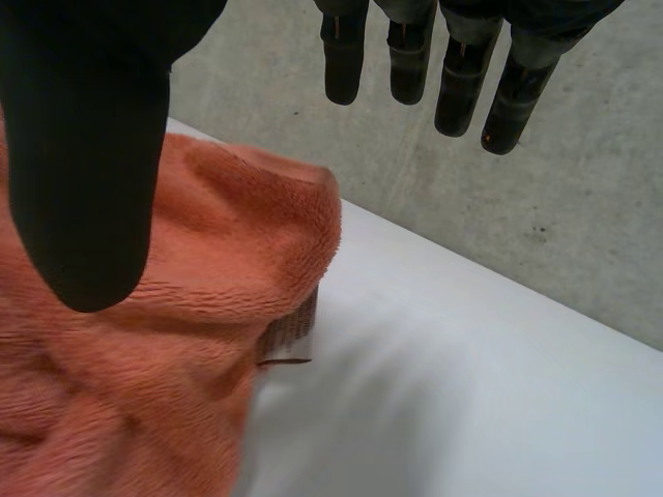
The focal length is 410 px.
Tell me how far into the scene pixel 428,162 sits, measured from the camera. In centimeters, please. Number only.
58.9
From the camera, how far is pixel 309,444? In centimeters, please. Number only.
21.4
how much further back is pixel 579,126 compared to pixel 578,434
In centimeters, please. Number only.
21.1
